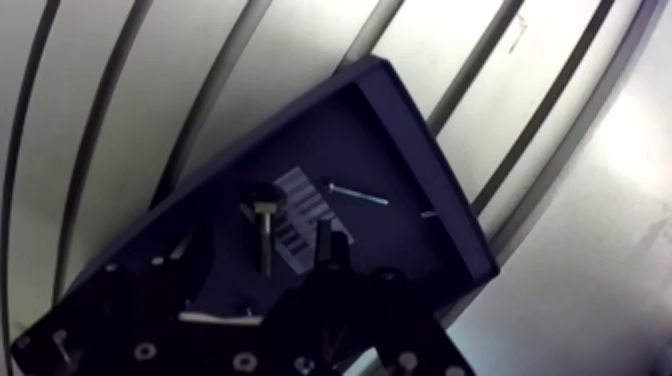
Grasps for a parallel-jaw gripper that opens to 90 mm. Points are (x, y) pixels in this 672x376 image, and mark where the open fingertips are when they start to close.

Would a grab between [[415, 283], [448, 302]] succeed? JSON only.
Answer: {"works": true}

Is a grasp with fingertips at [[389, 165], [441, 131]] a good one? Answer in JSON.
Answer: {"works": true}

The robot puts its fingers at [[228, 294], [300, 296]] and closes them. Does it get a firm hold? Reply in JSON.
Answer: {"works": false, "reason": "misses"}

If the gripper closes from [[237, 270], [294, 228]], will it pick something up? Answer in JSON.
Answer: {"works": false, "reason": "slips"}

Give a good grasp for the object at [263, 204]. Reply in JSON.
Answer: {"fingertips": [[214, 214], [308, 236]]}

